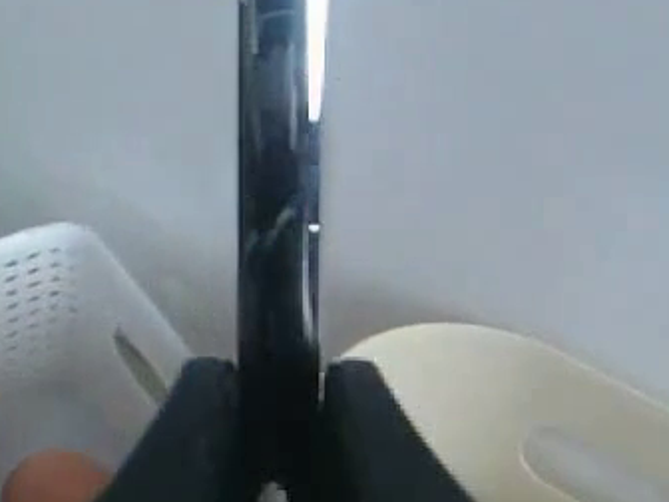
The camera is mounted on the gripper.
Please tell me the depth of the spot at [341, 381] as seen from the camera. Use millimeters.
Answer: 110
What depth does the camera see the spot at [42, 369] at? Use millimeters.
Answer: 448
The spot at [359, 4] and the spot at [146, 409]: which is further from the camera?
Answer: spot at [146, 409]
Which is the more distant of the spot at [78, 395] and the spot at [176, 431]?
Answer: spot at [78, 395]
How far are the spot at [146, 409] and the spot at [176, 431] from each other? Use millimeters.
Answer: 313
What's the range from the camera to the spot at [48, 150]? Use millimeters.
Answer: 454
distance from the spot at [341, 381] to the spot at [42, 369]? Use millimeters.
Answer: 365
